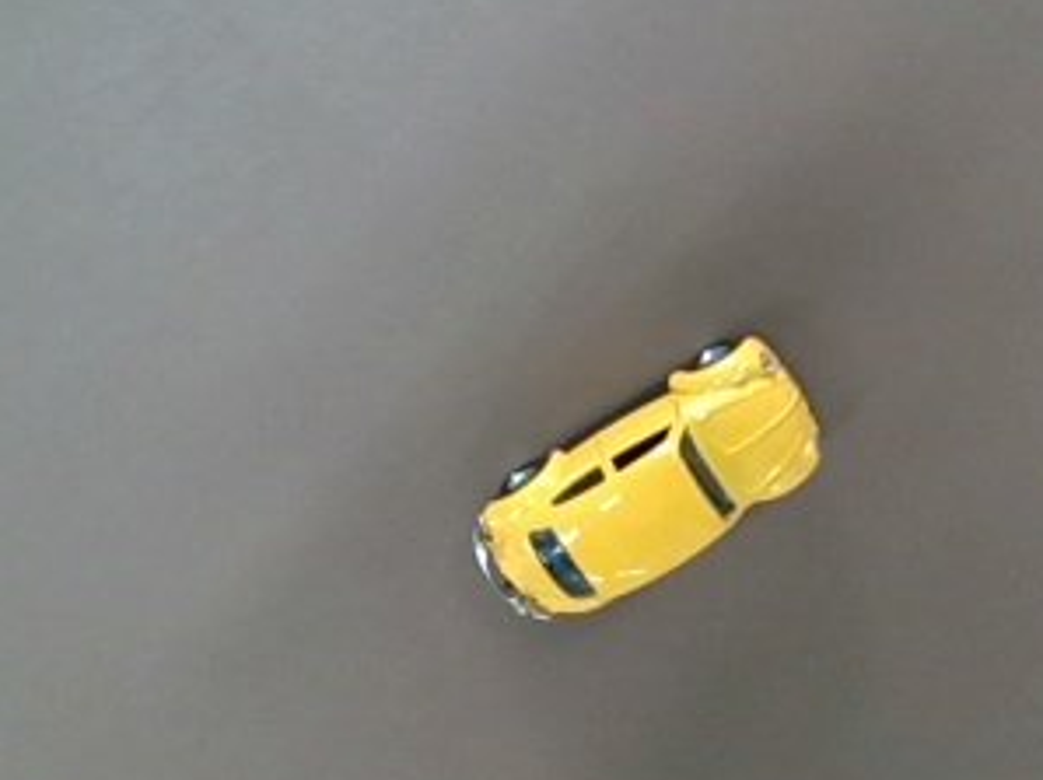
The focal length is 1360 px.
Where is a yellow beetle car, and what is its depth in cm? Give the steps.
Location: (596, 519)
Edges: (493, 582), (801, 388)
Apparent size = √((801 − 493)² + (582 − 388)²) = 364 px
Real size ≈ 11.3 cm
Depth = focal length × real size ÷ apparent size = 1360 × 11.3 ÷ 364 = 42.2 cm
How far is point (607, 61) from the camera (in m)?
0.404
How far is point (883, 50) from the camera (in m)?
0.413
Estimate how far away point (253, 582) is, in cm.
42.6
